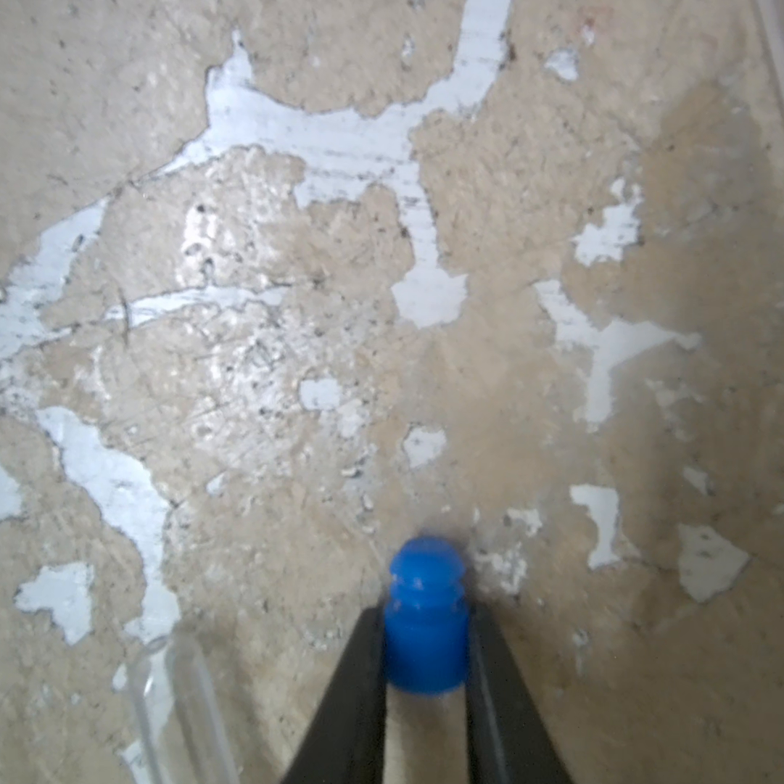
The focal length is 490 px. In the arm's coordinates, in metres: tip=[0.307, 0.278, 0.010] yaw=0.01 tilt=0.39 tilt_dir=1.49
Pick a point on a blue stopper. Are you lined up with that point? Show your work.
Blue stopper: pixel (426, 608)
Where the gripper would land: (424, 636)
Offset right in the picture ≈ 0.000 m
Offset up in the picture ≈ 0.010 m
Picture right, in the arm's axes = (cos(yaw), sin(yaw)) = (cos(0.01), sin(0.01)) = (1.000, 0.010)
Picture up, in the arm's axes = (-sin(yaw), cos(yaw)) = (-0.010, 1.000)
Move = offset right × picture right + offset up × picture up = 0.000 × (1.000, 0.010) + 0.010 × (-0.010, 1.000) = (0.000, 0.010) m
Goal = tip + move = (0.307, 0.278) + (0.000, 0.010) = (0.307, 0.288) m
Length of the move = √(0.000² + 0.010²) = 0.010 m
Lined up (within 0.02 m)? 0.010 < 0.02, so yes
